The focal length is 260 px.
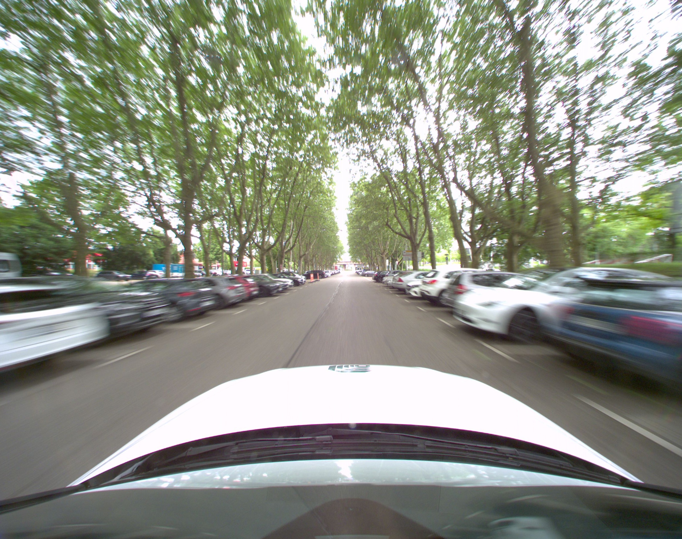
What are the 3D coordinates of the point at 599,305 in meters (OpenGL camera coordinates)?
(3.62, -0.53, -3.64)

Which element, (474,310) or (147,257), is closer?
(474,310)

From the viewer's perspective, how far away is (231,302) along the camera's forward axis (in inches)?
427

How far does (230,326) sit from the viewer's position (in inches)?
278

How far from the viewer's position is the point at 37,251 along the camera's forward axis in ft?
95.0

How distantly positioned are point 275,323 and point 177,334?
2.35 metres

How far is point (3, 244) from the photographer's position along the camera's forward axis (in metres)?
27.1

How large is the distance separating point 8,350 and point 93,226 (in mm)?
19598

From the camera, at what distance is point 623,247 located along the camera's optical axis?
115 ft

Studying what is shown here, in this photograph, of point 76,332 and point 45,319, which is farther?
point 76,332

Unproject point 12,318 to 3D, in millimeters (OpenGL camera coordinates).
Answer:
(-4503, -671, -3445)

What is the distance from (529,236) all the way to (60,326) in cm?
1412

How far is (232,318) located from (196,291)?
5.08ft

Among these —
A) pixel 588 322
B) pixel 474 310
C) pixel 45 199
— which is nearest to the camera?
pixel 588 322

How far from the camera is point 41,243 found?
29.2m

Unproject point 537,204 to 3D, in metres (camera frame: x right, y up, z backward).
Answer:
(7.80, 2.53, -10.37)

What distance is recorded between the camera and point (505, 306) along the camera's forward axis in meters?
5.34

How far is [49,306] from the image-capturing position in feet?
12.8

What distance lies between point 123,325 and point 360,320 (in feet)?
18.3

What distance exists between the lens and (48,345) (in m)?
3.75

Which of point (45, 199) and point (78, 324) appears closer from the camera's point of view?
point (78, 324)

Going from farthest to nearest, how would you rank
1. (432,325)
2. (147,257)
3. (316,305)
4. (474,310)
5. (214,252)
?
(214,252) → (147,257) → (316,305) → (432,325) → (474,310)

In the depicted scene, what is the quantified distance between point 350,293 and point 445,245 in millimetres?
49026
